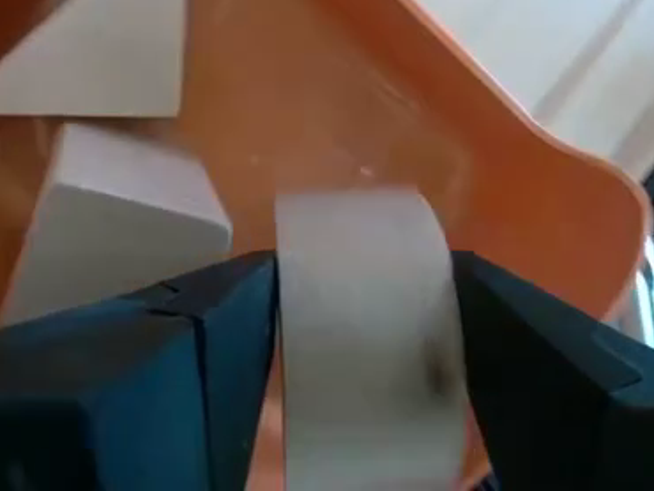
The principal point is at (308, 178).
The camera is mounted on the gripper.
How far is the tan wedge from the closed-fingertip point along each camera axis (x forward, y left, z up)? Report x, y, z in centimeters, measured from the fingertips.
2.4, 6.1, 5.3
